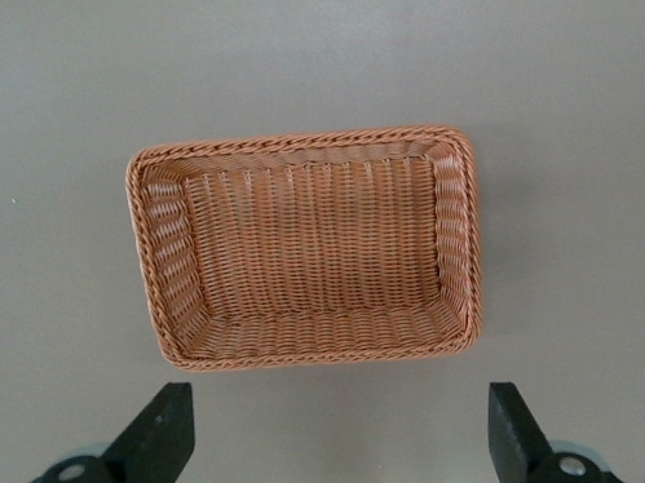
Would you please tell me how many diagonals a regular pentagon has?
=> A regular pentagon has five diagonals.
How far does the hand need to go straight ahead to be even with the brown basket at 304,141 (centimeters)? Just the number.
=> 33.1
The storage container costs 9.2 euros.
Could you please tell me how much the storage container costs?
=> 9.2 euros
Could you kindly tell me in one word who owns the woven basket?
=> Unknown
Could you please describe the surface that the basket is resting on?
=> The basket is resting on a plain, smooth grey surface.
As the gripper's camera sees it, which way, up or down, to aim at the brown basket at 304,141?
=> up
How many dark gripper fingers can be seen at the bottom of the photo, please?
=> Two gripper fingers
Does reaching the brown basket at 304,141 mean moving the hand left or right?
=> left
